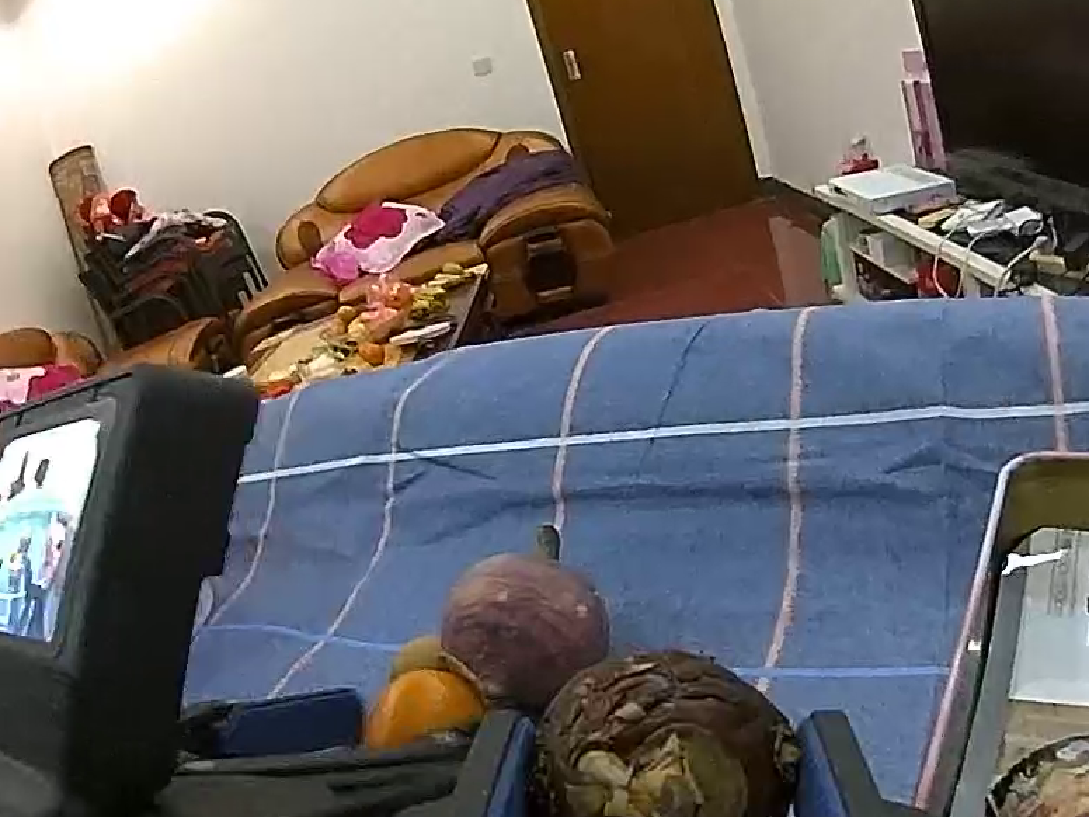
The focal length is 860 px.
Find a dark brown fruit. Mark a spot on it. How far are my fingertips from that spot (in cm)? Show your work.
Where the fingertips would meet: at (665, 750), depth ≈ 12.9 cm
Dark brown fruit: at (660, 798), depth ≈ 10.3 cm
Ahead = object depth - fingertip depth = 10.3 - 12.9 = -2.6 cm
Right of the fingertips ≈ -0.1 cm
Down from the fingertips ≈ -0.1 cm
Distance = √(ahead² + right² + down²) = √((-2.6)² + (-0.1)² + (-0.1)²) = 2.6 cm
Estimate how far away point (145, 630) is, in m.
0.126
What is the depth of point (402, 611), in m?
0.326
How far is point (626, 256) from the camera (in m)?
3.977
